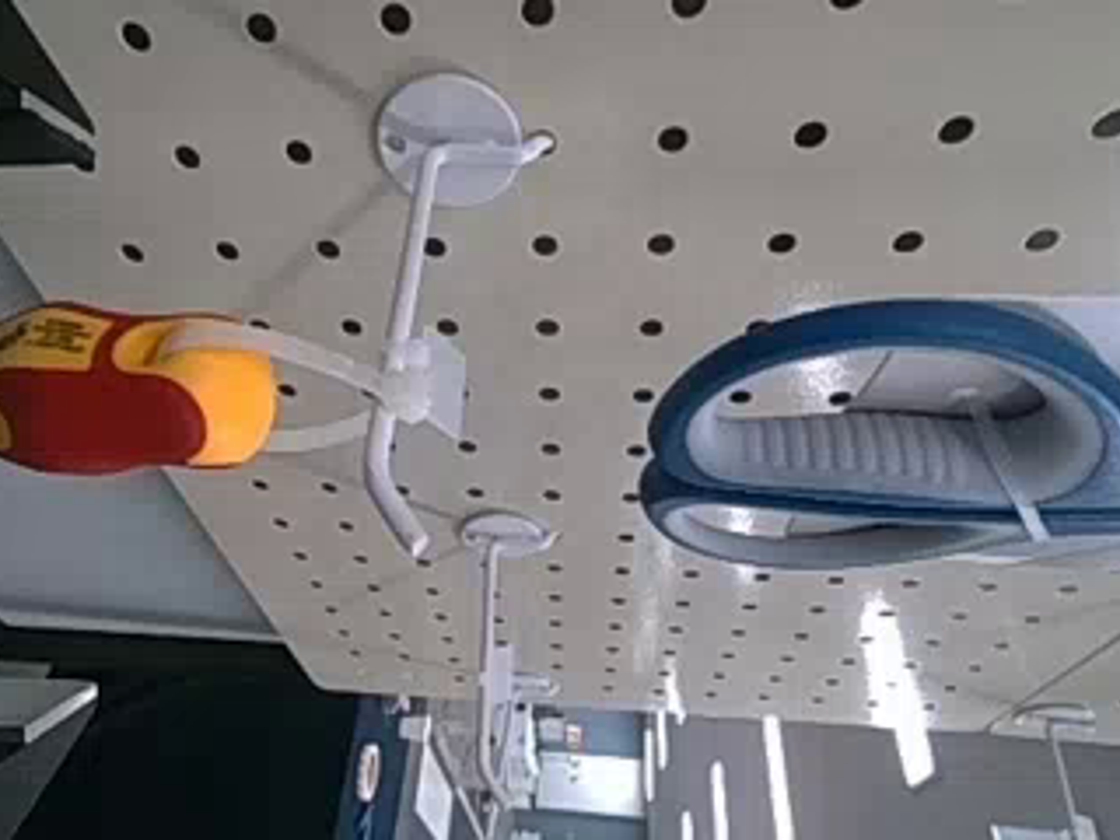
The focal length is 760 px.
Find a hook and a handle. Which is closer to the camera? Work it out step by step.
Hook: pixel (407, 278), depth ~ 14.6 cm
Handle: pixel (43, 383), depth ~ 12.5 cm
Depths: 12.5 < 14.6
Closer: handle
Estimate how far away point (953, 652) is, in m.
0.353
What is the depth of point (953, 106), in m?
0.154
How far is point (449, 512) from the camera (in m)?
0.303
